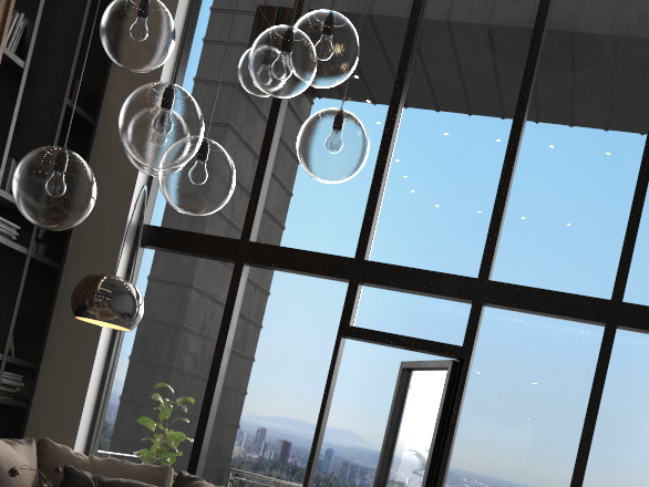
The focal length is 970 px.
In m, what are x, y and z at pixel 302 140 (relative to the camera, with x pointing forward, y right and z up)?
(3.21, -0.07, 0.32)

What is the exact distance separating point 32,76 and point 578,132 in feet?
12.3

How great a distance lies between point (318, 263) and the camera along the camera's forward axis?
684 centimetres

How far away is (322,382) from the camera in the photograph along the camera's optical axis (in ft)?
22.0

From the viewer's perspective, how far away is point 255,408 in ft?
22.2

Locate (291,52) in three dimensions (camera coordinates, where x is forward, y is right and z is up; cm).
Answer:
(268, -9, 49)

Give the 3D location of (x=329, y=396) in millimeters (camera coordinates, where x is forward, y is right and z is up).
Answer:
(6605, 36, -1048)

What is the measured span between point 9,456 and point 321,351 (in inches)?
105

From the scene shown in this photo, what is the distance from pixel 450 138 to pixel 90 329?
9.42 ft

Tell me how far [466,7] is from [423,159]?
1.11m

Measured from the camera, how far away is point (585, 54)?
22.6 ft

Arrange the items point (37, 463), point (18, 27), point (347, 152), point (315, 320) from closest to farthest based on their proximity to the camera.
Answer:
1. point (347, 152)
2. point (37, 463)
3. point (18, 27)
4. point (315, 320)

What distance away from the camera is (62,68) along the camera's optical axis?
6.98 meters

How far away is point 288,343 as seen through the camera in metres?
6.85

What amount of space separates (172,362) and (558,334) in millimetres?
2731

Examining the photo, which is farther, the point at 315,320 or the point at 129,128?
the point at 315,320

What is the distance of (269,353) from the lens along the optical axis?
686cm

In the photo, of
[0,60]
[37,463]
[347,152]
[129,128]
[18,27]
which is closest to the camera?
[129,128]

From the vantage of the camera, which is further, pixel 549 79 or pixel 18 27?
pixel 549 79

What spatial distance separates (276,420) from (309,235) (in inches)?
52.7

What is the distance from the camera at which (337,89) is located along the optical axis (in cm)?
726

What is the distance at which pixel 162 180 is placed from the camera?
3.01 meters
